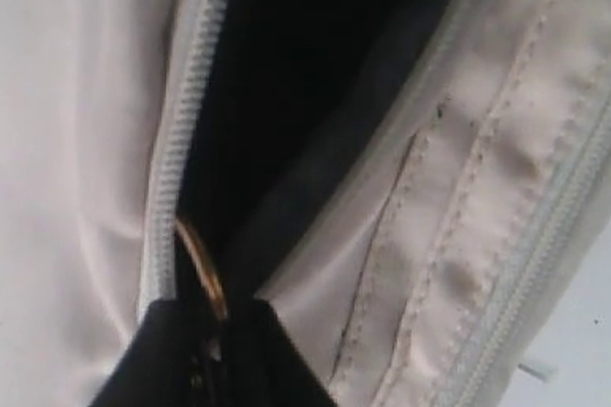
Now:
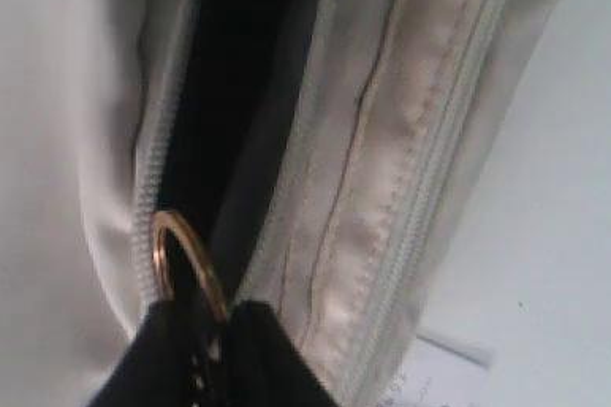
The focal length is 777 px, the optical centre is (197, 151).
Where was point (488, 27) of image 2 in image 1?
out of view
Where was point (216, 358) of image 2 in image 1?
on the gripper
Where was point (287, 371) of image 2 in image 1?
on the gripper
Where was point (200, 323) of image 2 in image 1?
on the gripper
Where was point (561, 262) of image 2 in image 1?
out of view
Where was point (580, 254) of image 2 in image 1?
out of view
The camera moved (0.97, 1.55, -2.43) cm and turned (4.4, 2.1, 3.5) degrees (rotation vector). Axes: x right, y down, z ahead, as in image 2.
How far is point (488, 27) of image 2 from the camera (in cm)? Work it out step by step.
Match in image 1: out of view, so can't triangulate
Depth by eye: about 15.8 cm
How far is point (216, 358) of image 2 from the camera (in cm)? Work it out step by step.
Match in image 1: it moves with the camera, so can't triangulate
Depth by eye: about 10.7 cm
